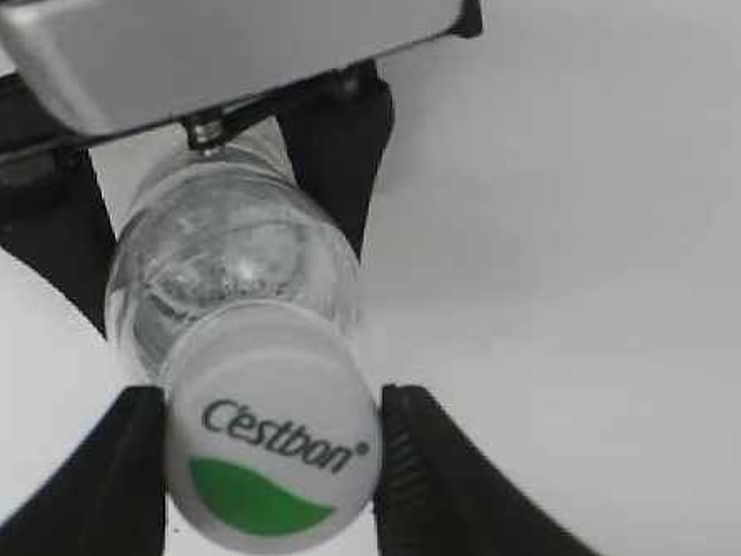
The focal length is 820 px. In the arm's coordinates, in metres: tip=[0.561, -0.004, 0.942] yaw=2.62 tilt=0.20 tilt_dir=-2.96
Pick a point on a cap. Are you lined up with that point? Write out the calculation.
Cap: at (272, 451)
Where the gripper would land: (275, 450)
Offset right in the picture ~ -0.002 m
Offset up in the picture ~ 0.004 m
Picture right, in the arm's axes = (cos(yaw), sin(yaw)) = (cos(2.62), sin(2.62)) = (-0.867, 0.498)
Picture up, in the arm's axes = (-sin(yaw), cos(yaw)) = (-0.498, -0.867)
Move = offset right * picture right + offset up * picture up = -0.002 * (-0.867, 0.498) + 0.004 * (-0.498, -0.867) = (0.000, -0.004) m
Goal = tip + move = (0.561, -0.004) + (0.000, -0.004) = (0.561, -0.008) m
Distance to move = sqrt(0.000**2 + (-0.004)**2) = 0.004 m
Lined up (within 0.02 m)? 0.004 < 0.02, so yes
